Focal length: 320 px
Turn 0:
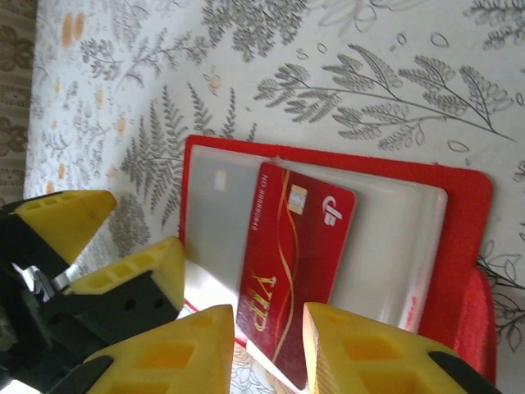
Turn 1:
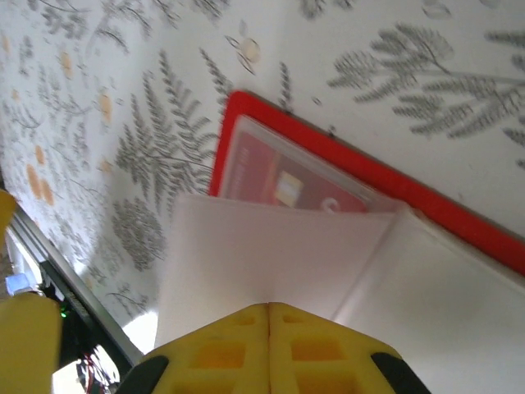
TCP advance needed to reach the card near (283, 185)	1.5 in
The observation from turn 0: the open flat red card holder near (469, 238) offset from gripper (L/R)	Right: 2.5 in
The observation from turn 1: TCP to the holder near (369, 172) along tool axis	0.8 in
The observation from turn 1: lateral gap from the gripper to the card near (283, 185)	Right: 0.2 in
